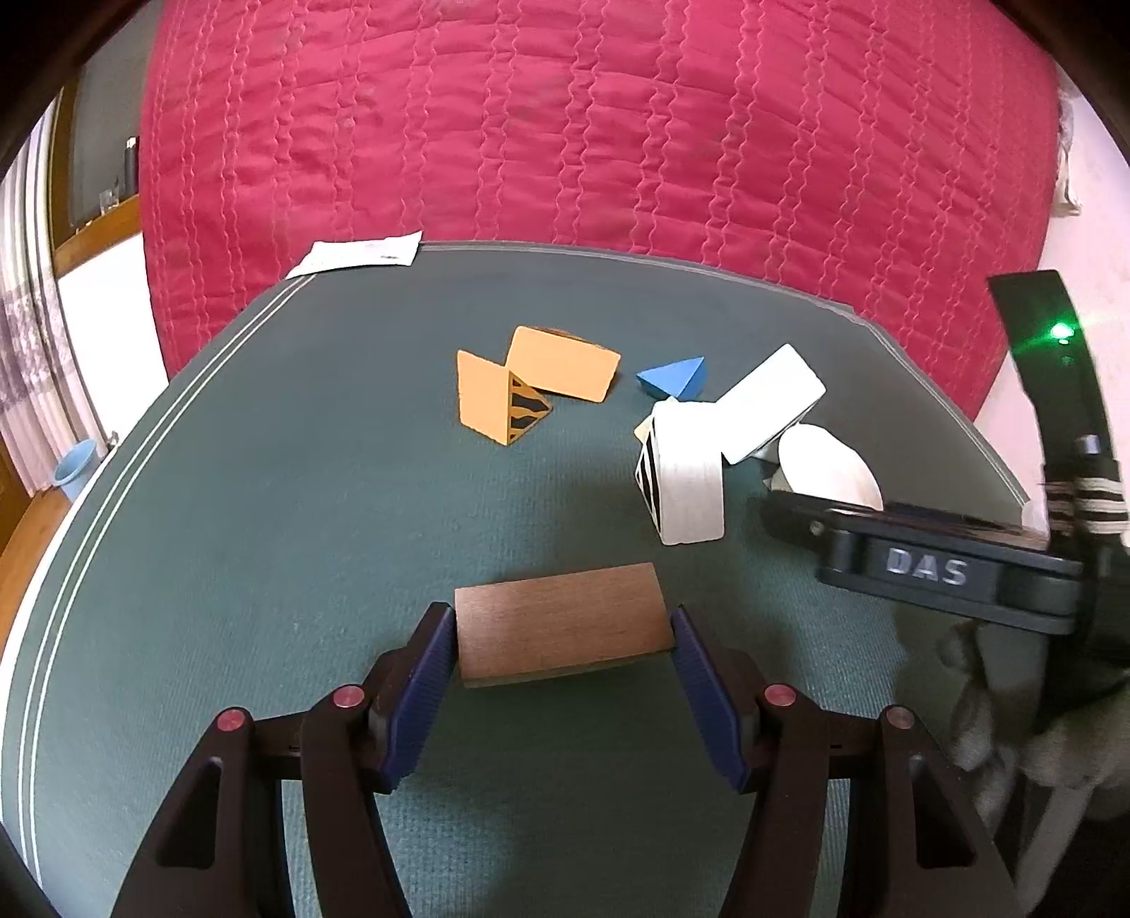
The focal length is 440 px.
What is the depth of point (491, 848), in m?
0.089
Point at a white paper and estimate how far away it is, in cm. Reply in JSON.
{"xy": [397, 250], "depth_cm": 41.3}
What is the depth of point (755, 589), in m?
0.163
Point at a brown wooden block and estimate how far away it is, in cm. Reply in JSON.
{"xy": [500, 406], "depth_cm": 18.9}
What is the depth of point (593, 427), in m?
0.223
